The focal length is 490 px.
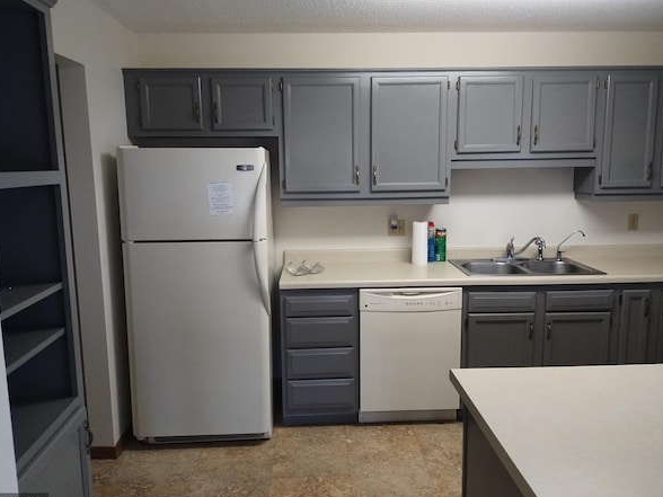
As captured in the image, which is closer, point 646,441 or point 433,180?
point 646,441

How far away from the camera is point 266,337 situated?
271cm

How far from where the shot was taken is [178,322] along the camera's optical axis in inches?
105

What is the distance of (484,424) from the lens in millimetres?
1267

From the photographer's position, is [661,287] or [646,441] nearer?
[646,441]

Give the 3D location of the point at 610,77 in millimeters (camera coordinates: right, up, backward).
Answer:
(1679, 1031, -2917)

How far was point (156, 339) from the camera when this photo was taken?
268 cm

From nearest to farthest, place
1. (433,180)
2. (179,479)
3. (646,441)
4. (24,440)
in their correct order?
(646,441)
(24,440)
(179,479)
(433,180)

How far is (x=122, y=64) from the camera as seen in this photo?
2.86 meters

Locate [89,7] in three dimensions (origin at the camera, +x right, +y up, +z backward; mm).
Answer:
(-1216, 1213, -2457)

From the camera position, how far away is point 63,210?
60.1 inches

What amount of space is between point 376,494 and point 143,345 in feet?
4.71

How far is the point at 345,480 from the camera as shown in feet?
8.16

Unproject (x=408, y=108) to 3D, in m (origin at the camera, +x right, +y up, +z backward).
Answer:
(0.46, 0.84, -2.92)

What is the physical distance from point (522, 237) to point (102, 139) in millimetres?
2706

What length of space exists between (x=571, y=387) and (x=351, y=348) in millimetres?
1596

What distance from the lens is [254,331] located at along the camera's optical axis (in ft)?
8.81

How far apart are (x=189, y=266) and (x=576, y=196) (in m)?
2.58

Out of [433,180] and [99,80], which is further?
[433,180]

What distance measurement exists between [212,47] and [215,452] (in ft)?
8.06

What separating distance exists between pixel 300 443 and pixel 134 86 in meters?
2.28

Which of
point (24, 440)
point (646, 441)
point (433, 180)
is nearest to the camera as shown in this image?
point (646, 441)

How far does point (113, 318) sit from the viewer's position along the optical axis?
2.71 meters
